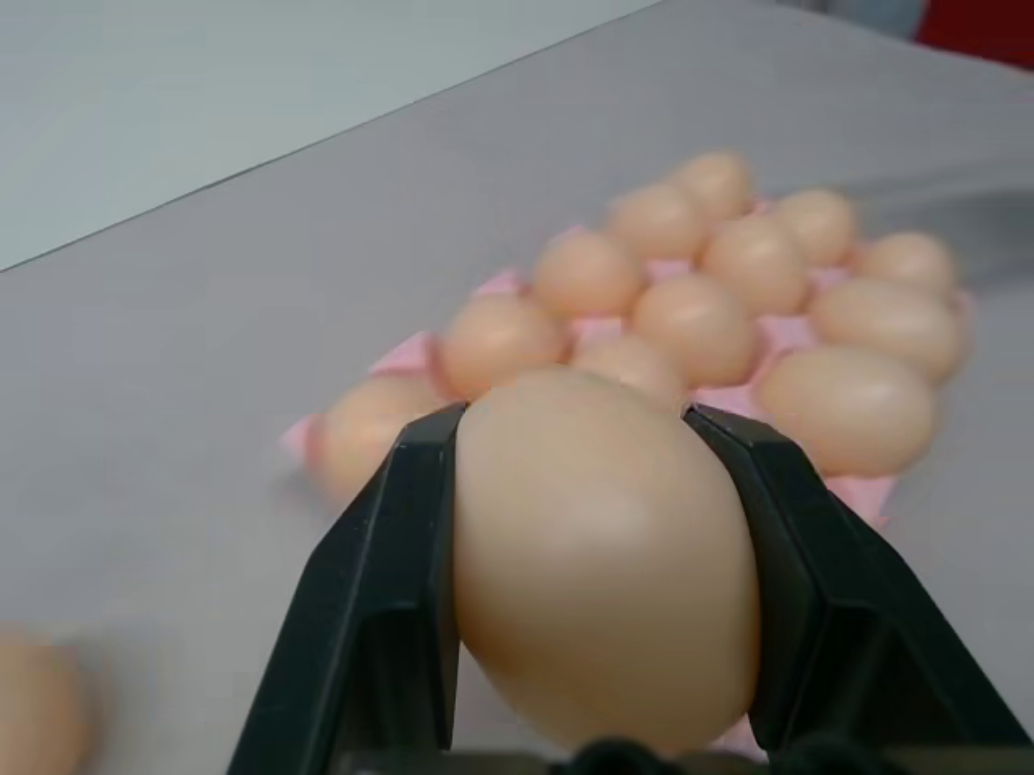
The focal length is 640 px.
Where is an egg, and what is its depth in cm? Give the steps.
Pixel: (860, 410)
Endpoints: (794, 352), (912, 463)
Size in the image = sqrt((912 - 794)^2 + (463 - 352)^2) = 162 px
Actual size: about 4.2 cm
Depth = focal length * actual size / size in the image = 640 * 4.2 / 162 = 16.6 cm
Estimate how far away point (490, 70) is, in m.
0.42
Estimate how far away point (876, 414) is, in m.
0.17
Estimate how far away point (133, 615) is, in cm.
15.8
